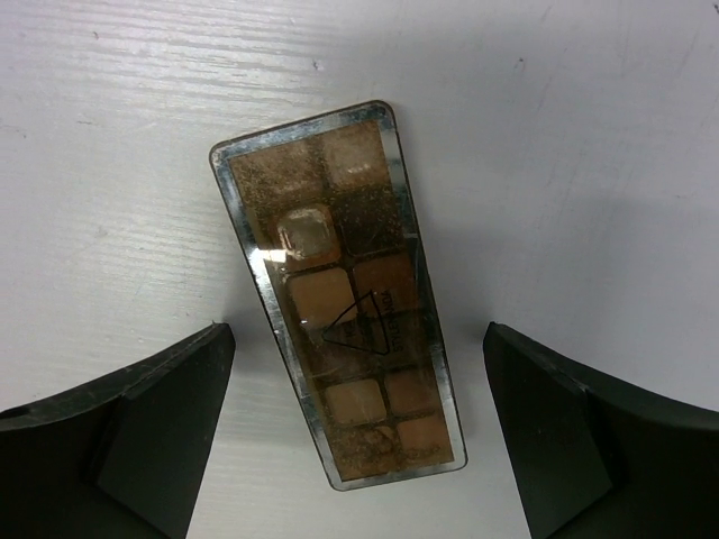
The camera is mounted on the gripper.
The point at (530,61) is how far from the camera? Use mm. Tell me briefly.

From the viewpoint of this photo, the point at (530,61) is 120 millimetres away.

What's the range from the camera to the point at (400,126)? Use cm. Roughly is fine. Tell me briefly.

The distance between the lens and the point at (400,126) is 13 centimetres.

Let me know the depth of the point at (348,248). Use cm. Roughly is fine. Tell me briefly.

From the viewpoint of this photo, the point at (348,248) is 13 centimetres away.

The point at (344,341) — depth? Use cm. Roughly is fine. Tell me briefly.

The point at (344,341) appears at a camera distance of 14 centimetres.

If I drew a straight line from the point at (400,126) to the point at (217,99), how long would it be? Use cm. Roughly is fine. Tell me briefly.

Measured point to point, the point at (400,126) and the point at (217,99) are 5 centimetres apart.

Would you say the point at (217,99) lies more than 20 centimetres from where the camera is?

No

